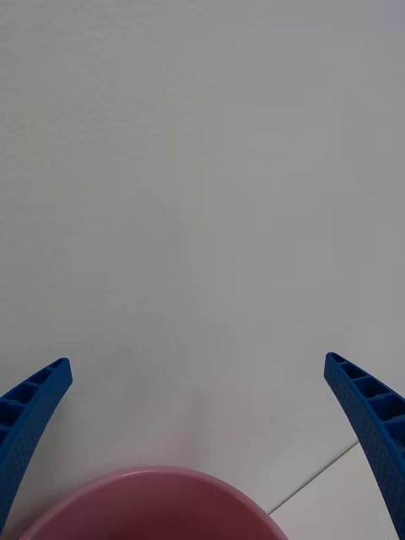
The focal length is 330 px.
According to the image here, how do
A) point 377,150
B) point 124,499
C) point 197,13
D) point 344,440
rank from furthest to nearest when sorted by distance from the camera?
1. point 344,440
2. point 377,150
3. point 124,499
4. point 197,13

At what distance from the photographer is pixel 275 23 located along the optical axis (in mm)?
193

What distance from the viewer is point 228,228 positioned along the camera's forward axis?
214mm

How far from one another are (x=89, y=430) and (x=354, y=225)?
0.27 meters

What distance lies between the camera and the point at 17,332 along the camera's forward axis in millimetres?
158

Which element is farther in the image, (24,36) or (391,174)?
(391,174)

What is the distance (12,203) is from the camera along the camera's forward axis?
141 mm

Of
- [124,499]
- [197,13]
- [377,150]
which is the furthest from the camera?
[377,150]

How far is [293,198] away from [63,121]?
6.38 inches

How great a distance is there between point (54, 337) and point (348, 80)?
262 millimetres

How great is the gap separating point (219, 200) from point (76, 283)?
0.318 feet

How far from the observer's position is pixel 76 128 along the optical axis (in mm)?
148

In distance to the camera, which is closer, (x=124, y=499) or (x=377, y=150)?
(x=124, y=499)

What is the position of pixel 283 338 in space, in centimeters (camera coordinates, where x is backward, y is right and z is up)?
(-28.7, 7.2, -5.8)

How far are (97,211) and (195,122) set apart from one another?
72 millimetres

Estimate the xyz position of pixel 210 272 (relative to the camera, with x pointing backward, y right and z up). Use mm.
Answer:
(-217, 6, 0)

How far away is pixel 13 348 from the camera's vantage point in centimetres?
15.9

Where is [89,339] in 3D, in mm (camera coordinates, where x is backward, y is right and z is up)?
(-180, -61, -37)

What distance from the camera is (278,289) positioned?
0.861 ft

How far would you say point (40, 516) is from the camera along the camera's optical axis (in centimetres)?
19.7

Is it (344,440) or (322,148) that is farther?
(344,440)

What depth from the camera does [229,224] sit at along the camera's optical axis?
0.21 meters

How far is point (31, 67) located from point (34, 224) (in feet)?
0.21
